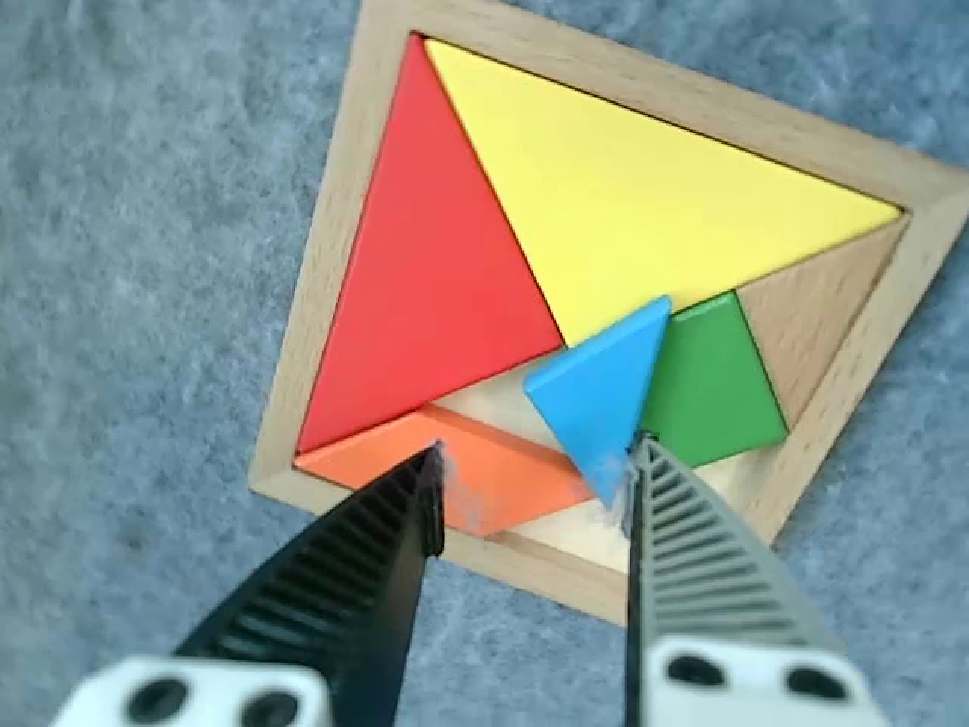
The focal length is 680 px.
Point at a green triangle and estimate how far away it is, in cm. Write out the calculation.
Pixel: (712, 380)
Opposite edges: (647, 407), (761, 364)
Size in the image = sqrt((761 - 647)^2 + (407 - 364)^2) = 122 px
Physical size ≈ 2.4 cm
Distance = focal length * physical size / size in the image = 680 * 2.4 / 122 = 13.4 cm
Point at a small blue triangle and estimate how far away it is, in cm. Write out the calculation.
Pixel: (606, 394)
Opposite edges: (530, 373), (644, 404)
Size in the image = sqrt((644 - 530)^2 + (404 - 373)^2) = 118 px
Physical size ≈ 2.4 cm
Distance = focal length * physical size / size in the image = 680 * 2.4 / 118 = 13.8 cm
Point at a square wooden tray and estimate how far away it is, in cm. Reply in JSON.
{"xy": [321, 273], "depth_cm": 14.5}
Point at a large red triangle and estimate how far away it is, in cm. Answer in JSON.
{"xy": [432, 273], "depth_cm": 14.1}
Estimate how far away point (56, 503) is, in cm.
18.1
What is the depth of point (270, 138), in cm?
14.5
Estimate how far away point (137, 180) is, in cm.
15.1
